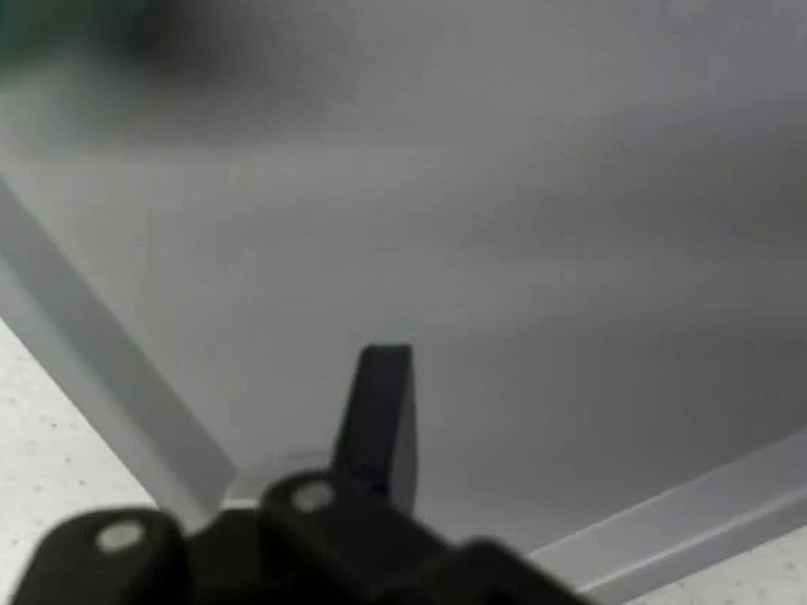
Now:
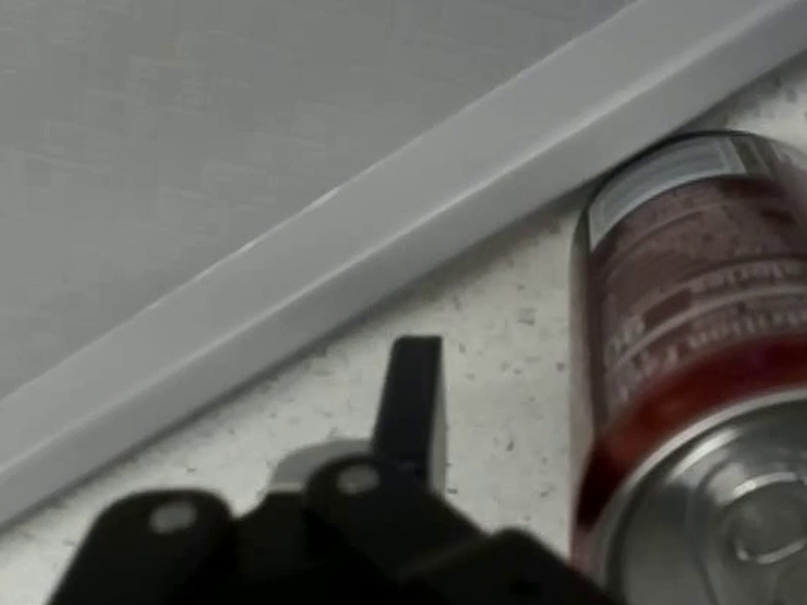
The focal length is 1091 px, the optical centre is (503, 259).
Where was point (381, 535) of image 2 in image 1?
on the gripper
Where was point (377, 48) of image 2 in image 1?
out of view
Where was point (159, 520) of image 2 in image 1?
on the gripper
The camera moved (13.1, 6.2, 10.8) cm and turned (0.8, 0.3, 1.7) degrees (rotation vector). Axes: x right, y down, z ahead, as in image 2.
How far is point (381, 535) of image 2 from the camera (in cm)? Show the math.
Match in image 1: it moves with the camera, so can't triangulate
Estimated depth ~ 10.6 cm
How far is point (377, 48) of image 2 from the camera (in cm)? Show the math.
Match in image 1: out of view, so can't triangulate
Estimated depth ~ 20.4 cm
